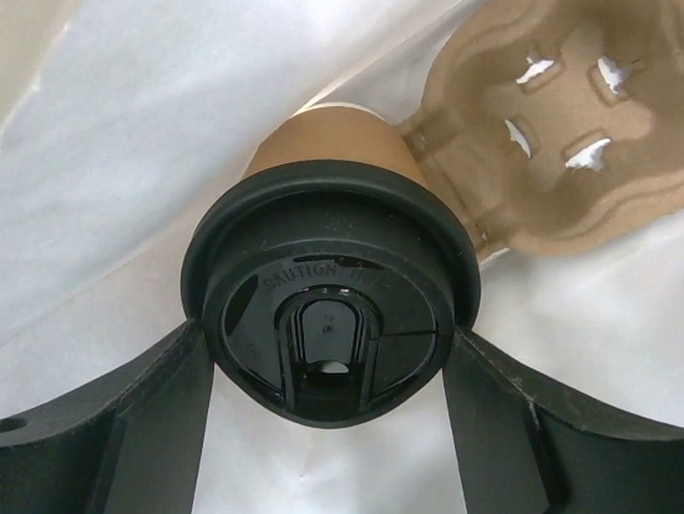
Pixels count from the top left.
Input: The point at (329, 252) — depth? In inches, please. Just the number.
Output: 4.8
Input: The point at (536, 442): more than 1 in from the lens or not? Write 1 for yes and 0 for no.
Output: 1
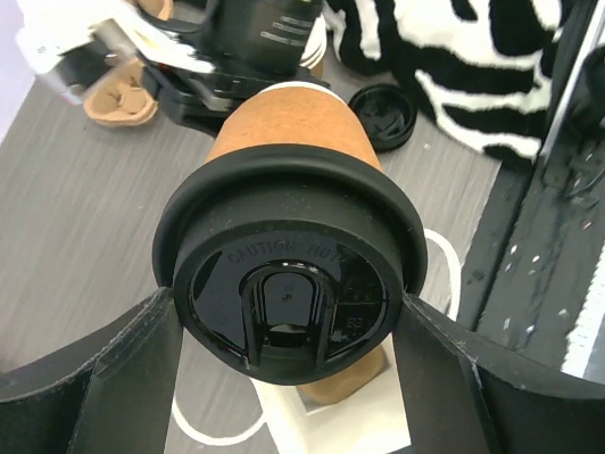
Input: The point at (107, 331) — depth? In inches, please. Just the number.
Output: 3.9
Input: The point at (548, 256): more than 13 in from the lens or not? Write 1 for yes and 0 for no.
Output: 1
